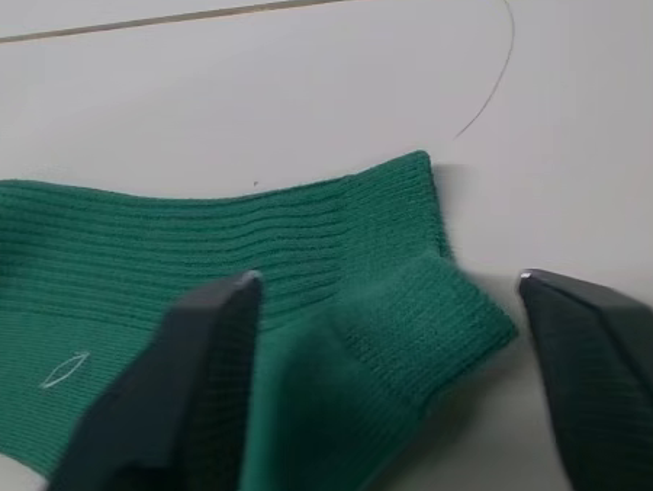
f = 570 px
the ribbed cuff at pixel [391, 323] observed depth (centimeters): 10.3
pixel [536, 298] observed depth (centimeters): 9.2
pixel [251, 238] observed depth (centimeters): 13.2
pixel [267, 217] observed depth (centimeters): 13.2
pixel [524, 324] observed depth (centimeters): 10.1
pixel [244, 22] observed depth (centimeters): 18.9
